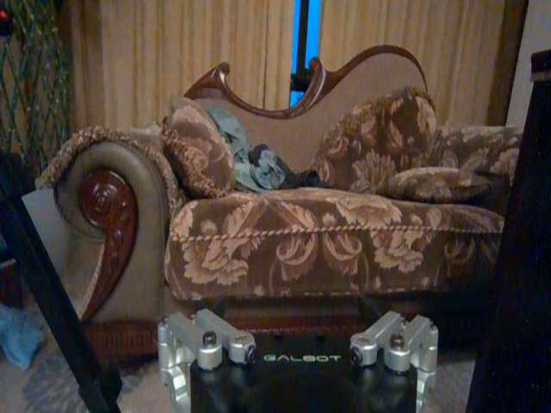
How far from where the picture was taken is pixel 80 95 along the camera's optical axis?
6.540 ft

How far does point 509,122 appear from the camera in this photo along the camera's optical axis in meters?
2.637

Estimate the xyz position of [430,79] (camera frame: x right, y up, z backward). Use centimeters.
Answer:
(140.2, 90.7, -259.0)

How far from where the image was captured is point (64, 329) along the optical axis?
0.345 m

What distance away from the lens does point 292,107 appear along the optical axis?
178.4 centimetres

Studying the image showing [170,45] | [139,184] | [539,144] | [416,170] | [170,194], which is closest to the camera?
[539,144]

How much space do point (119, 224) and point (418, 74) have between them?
75.52 inches

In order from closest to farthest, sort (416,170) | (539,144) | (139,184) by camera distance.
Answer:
(539,144)
(139,184)
(416,170)

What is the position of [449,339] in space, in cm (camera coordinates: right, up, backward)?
(69.1, -39.7, -112.6)

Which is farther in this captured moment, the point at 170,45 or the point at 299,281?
the point at 170,45

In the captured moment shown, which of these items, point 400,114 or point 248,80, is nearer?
point 400,114

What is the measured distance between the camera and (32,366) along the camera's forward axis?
0.948m

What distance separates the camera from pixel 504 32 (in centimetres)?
265.1

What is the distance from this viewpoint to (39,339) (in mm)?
990

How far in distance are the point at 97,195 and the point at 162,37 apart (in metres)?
1.581

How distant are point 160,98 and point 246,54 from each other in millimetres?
699

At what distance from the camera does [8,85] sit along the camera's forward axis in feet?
4.742

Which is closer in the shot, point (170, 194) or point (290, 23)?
point (170, 194)

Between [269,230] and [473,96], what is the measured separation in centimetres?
282.9

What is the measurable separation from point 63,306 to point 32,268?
0.158ft

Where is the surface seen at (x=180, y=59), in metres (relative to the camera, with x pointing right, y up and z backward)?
(-0.746, 0.843, -2.092)

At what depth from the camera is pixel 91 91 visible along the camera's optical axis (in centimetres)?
200.9

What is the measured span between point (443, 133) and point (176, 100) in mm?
1481
